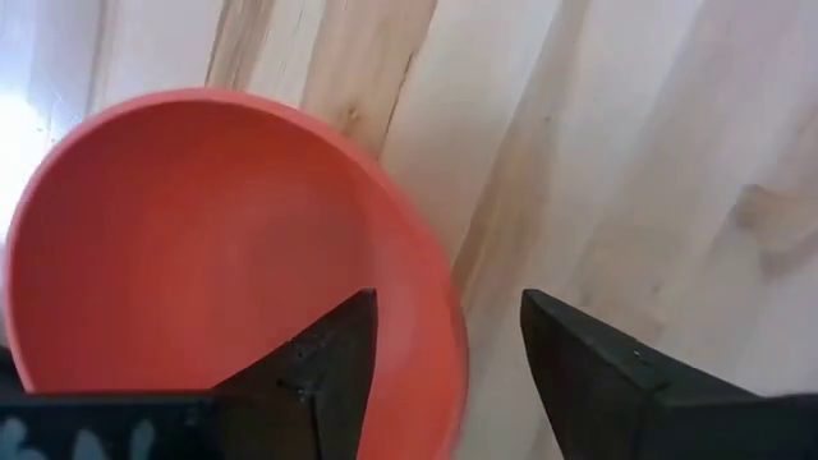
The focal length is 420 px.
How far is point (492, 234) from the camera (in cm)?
17.6
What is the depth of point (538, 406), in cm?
19.1
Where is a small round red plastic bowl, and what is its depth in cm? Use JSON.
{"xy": [217, 256], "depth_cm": 18.4}
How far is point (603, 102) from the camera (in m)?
0.158
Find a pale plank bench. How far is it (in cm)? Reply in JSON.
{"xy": [614, 165], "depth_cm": 16.3}
